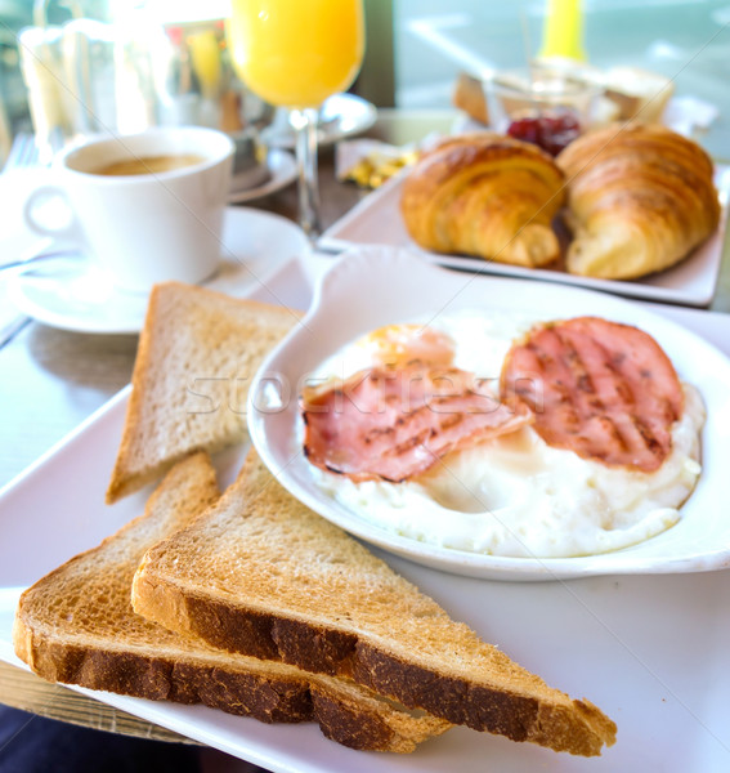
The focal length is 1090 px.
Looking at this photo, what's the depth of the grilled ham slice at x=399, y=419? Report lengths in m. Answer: 0.398 m, roughly.
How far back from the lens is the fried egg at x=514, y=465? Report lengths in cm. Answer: That's 37.8 cm.
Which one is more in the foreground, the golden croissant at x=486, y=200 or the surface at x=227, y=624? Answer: The surface at x=227, y=624 is closer.
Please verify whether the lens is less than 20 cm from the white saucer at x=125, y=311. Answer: no
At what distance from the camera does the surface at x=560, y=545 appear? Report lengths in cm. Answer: Estimated at 35.6 cm.
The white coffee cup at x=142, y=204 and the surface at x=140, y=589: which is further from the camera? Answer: Looks like the white coffee cup at x=142, y=204.
